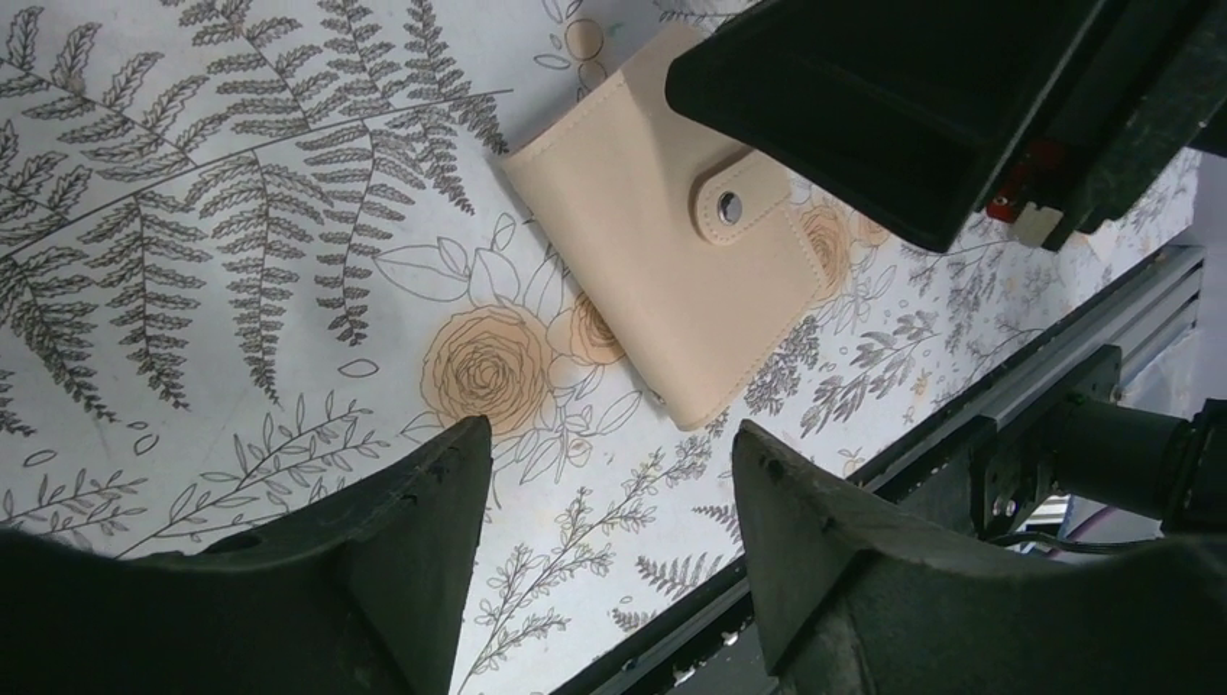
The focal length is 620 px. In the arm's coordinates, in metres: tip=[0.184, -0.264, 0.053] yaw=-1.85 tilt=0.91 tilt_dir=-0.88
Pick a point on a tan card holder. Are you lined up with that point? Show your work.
Tan card holder: pixel (653, 196)
Where the gripper would land if lowered straight down: (522, 397)
Gap right in the picture ≈ 0.033 m
Gap up in the picture ≈ 0.058 m
Picture right, in the arm's axes = (cos(yaw), sin(yaw)) = (cos(-1.85), sin(-1.85)) = (-0.276, -0.961)
Picture up, in the arm's axes = (-sin(yaw), cos(yaw)) = (0.961, -0.276)
Move = gap right · picture right + gap up · picture up = 0.033 · (-0.276, -0.961) + 0.058 · (0.961, -0.276) = (0.047, -0.048) m
New position = tip + move = (0.184, -0.264) + (0.047, -0.048) = (0.231, -0.312) m
Distance to move = √(0.047² + (-0.048)²) = 0.067 m
Lined up (within 0.02 m)? 0.067 ≥ 0.02, so no
